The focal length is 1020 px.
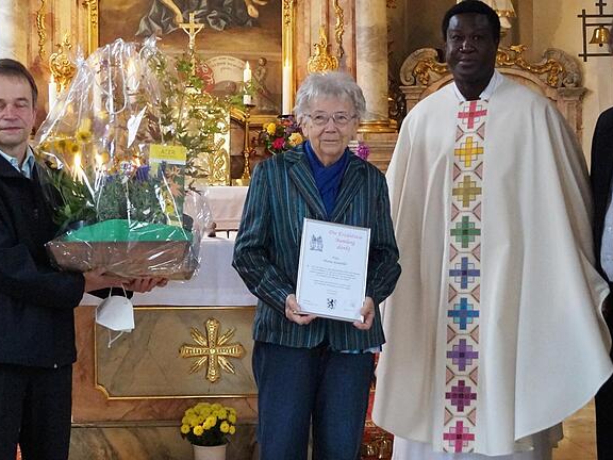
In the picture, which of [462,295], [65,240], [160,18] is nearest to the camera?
[65,240]

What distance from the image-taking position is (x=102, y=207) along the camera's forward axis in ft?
8.96

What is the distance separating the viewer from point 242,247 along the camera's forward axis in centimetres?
290

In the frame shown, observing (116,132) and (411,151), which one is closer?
(116,132)

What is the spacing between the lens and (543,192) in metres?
3.31

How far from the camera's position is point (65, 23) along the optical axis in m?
8.54

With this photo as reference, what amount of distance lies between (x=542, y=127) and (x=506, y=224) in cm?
34

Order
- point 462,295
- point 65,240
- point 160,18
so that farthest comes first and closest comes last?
point 160,18 → point 462,295 → point 65,240

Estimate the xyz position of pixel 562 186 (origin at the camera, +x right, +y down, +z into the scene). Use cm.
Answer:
(84, -14, 334)

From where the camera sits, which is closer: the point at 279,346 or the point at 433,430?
the point at 279,346

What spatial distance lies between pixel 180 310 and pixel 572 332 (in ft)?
5.88

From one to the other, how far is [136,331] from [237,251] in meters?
1.61

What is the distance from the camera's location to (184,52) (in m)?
8.35

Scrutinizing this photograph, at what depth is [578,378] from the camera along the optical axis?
127 inches

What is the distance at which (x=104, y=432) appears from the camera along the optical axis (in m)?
4.41

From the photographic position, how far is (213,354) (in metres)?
4.41

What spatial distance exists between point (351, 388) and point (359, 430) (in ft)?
0.44

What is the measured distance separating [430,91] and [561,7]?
61.0 inches

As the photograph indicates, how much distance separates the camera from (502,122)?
11.1 ft

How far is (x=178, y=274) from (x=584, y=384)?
4.39 ft

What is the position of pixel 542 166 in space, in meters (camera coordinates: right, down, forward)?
(0.77, -0.21, 3.32)

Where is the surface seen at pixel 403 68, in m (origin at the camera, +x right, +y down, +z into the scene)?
(0.82, -1.35, 8.55)
